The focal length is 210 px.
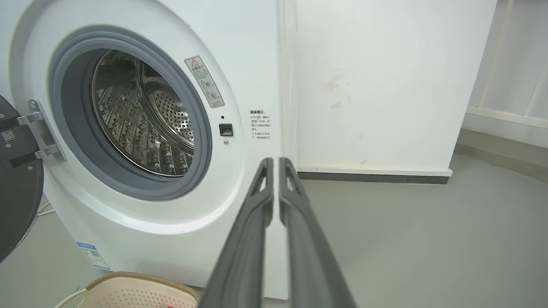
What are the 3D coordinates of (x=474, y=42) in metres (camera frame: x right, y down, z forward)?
(0.699, -0.383, 0.694)

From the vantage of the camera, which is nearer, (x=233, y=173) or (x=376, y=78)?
(x=233, y=173)

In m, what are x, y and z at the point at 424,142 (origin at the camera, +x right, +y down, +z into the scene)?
(0.633, -0.043, 0.872)

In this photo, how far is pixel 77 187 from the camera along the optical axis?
1.606 feet

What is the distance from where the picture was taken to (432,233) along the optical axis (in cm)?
70.7

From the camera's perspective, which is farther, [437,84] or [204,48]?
[437,84]

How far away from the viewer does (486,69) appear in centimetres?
108.8

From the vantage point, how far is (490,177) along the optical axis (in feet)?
3.119

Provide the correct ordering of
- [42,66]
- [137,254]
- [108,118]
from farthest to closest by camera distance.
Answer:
1. [108,118]
2. [137,254]
3. [42,66]

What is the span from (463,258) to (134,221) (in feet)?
3.074

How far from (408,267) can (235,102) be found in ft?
2.235

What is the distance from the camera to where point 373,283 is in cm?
57.8

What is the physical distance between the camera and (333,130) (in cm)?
93.3

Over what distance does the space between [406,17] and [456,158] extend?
2.756ft

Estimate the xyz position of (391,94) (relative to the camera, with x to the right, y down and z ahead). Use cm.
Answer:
(46.8, -22.7, 82.3)

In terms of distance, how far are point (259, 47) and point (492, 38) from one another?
143.1 centimetres

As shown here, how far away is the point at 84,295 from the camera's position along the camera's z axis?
439 mm

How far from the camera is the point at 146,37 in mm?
316

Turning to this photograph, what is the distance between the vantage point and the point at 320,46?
805mm

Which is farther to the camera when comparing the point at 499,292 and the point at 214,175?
the point at 499,292

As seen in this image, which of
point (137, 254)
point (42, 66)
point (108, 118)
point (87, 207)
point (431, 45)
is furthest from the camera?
point (431, 45)

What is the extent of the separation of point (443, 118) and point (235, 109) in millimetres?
880

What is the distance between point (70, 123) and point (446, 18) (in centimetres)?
111.7
